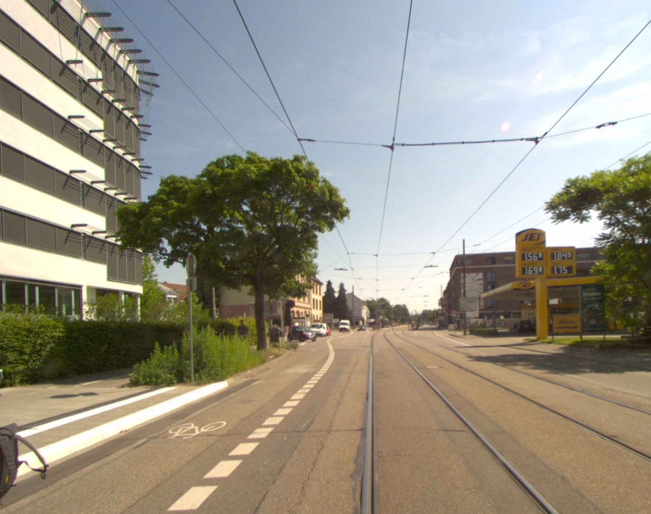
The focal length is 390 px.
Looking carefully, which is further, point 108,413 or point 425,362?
point 425,362

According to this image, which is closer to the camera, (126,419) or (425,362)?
(126,419)

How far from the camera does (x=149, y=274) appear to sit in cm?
3161

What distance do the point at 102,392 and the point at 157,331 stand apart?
6875mm

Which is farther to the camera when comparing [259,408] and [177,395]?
[177,395]

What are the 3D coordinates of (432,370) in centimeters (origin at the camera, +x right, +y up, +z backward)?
(363, -376, -1214)

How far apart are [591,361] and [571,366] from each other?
191 cm

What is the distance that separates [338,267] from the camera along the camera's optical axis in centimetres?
4641

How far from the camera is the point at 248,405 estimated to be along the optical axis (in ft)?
26.9

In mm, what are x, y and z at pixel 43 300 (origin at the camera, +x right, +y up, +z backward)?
(-15753, -2663, -23997)

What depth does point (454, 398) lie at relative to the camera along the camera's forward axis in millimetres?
7659

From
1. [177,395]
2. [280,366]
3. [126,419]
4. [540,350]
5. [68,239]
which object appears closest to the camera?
[126,419]

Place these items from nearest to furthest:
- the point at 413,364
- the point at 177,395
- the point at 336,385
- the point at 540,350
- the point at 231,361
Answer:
the point at 177,395
the point at 336,385
the point at 231,361
the point at 413,364
the point at 540,350

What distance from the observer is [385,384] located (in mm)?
9816

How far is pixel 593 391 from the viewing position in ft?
25.5

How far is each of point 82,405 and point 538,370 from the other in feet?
41.0

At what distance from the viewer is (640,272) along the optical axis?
18.0 meters

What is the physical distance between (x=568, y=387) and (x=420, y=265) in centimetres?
3664

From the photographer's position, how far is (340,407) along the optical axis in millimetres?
7278

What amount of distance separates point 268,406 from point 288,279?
52.4 ft

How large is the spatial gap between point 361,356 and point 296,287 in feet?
20.8

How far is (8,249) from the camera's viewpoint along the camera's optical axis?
67.0ft

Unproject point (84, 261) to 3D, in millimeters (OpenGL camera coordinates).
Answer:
(-13969, -528, -25078)
